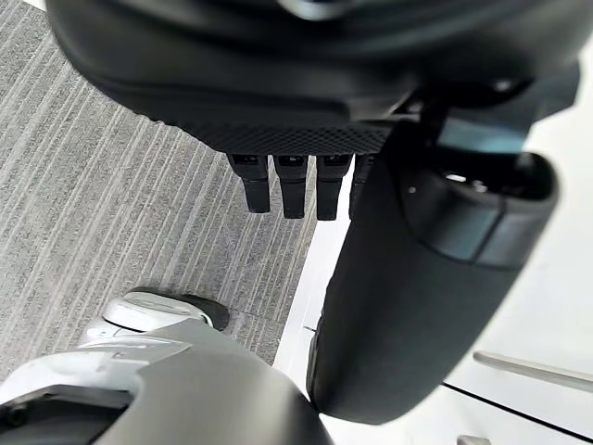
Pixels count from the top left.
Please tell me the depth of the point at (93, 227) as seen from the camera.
53.3 cm

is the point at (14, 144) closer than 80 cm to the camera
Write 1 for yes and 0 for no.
1

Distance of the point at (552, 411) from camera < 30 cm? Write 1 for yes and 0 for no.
1

